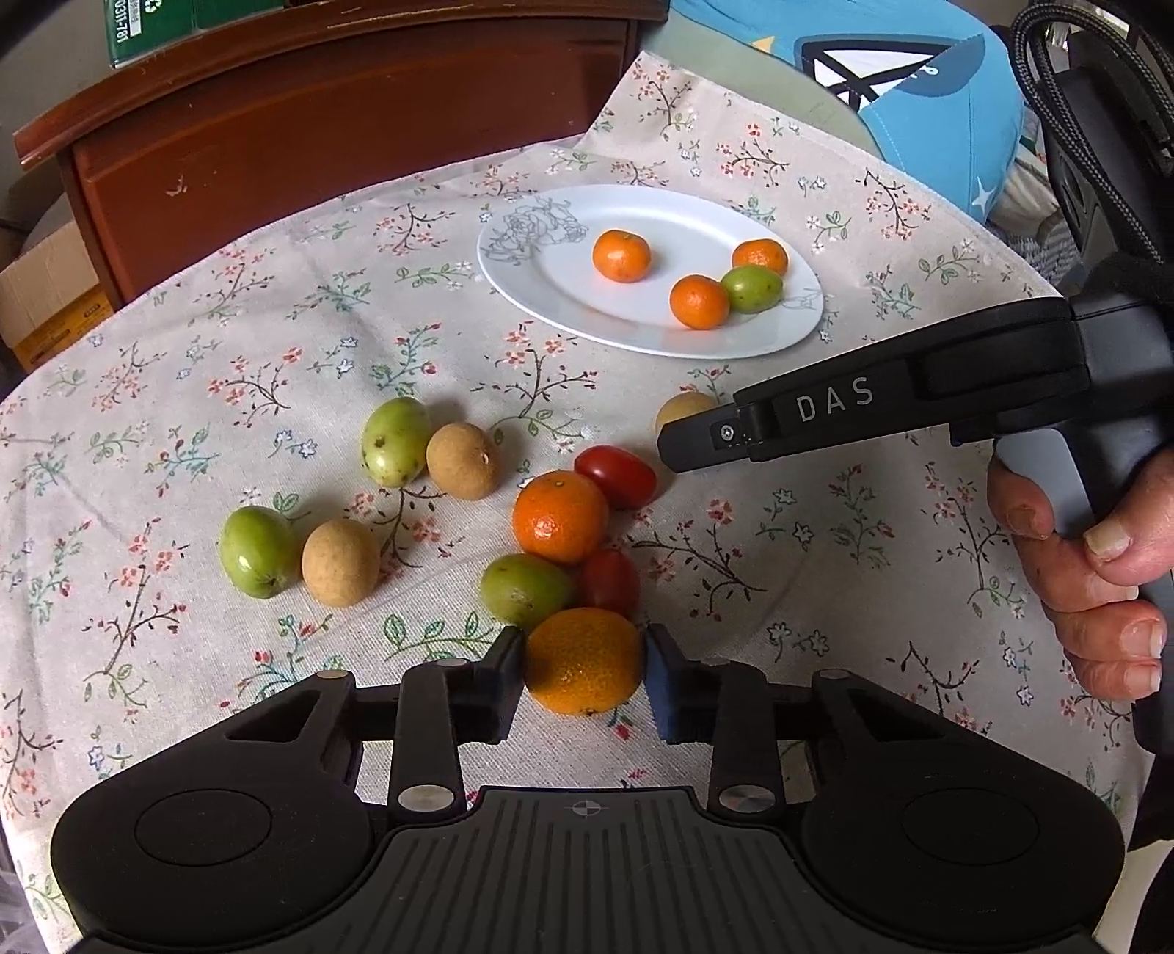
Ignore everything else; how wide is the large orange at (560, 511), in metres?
Probably around 0.032 metres.
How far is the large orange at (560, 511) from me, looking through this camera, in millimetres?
The large orange at (560, 511) sits about 176 millimetres away.
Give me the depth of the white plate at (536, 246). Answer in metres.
0.303 metres.
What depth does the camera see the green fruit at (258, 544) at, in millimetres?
Its depth is about 158 millimetres.
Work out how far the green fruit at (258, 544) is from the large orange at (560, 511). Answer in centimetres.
Approximately 10.2 centimetres.
